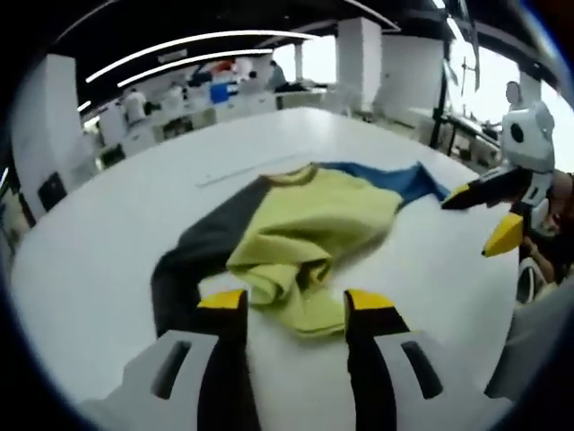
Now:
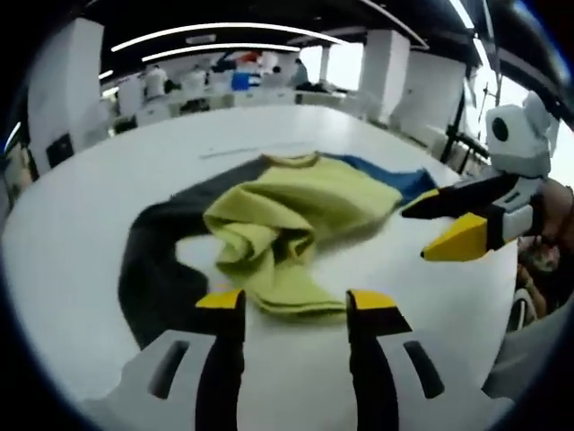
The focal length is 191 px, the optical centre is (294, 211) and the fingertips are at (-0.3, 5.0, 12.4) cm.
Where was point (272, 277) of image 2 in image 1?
[301, 306]
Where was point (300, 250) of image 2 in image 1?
[320, 276]
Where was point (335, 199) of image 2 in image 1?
[344, 222]
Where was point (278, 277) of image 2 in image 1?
[306, 305]
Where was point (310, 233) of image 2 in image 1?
[328, 260]
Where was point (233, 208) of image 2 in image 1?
[254, 253]
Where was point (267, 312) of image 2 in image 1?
[302, 338]
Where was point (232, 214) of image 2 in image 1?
[254, 258]
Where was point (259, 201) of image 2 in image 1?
[276, 241]
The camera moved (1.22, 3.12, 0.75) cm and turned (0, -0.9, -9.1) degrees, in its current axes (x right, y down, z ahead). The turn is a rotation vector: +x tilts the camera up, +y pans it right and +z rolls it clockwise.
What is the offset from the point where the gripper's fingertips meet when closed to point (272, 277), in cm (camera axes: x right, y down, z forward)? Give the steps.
Same point in image 1: (301, 306)
Lens distortion: too large to triangulate
Depth ≈ 14.7 cm
Right of the camera ≈ -1.8 cm
Down from the camera ≈ 5.2 cm
Offset = (right, down, depth) − fingertips = (-1.8, 5.2, 14.7) − (-0.3, 5.0, 12.4) = (-1.5, 0.2, 2.3) cm
Between the fingers? no
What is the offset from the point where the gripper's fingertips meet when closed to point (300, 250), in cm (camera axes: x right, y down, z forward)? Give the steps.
Same point in image 1: (320, 276)
Lens distortion: too large to triangulate
Depth ≈ 16.7 cm
Right of the camera = (x − centre x) × depth / focal length = (300 − 294) × 16.7 / 191 = 0.5 cm
Down from the camera = (y − centre y) × depth / focal length = (250 − 211) × 16.7 / 191 = 3.4 cm
Offset = (right, down, depth) − fingertips = (0.5, 3.4, 16.7) − (-0.3, 5.0, 12.4) = (0.8, -1.6, 4.3) cm
Between the fingers? no
